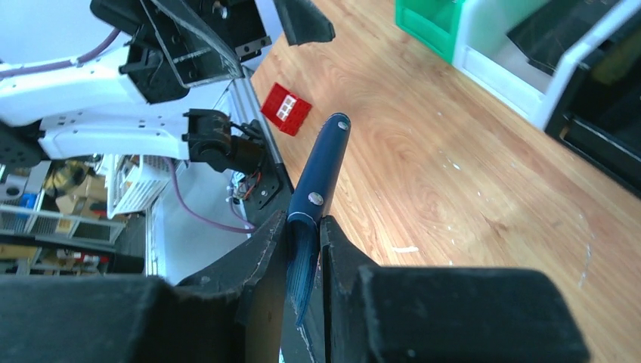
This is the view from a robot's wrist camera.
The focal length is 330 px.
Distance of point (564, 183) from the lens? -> 10.7 inches
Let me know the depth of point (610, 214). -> 9.7 inches
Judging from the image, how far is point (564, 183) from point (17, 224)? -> 205.3 inches
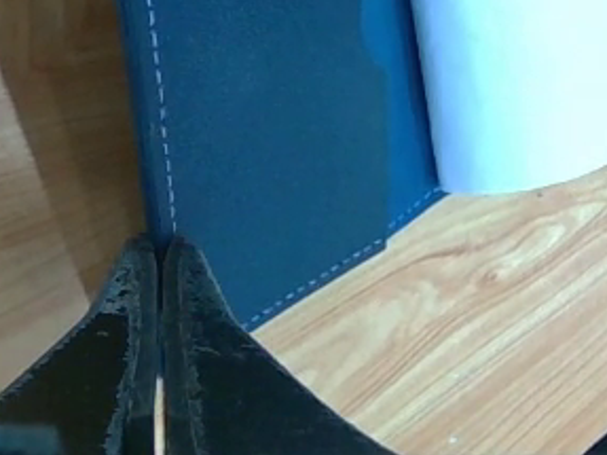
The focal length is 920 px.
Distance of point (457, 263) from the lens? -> 8.7 inches
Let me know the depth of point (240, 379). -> 3.6 inches
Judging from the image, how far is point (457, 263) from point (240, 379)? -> 5.3 inches
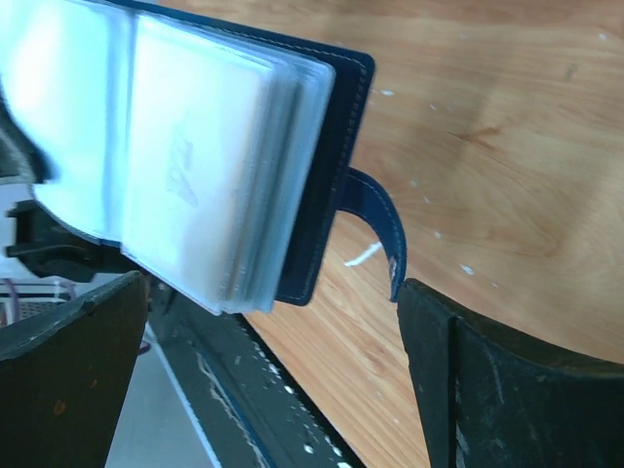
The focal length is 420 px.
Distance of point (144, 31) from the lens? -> 5.3 inches
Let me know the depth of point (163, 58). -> 5.3 inches
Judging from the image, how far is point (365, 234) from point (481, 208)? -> 3.1 inches
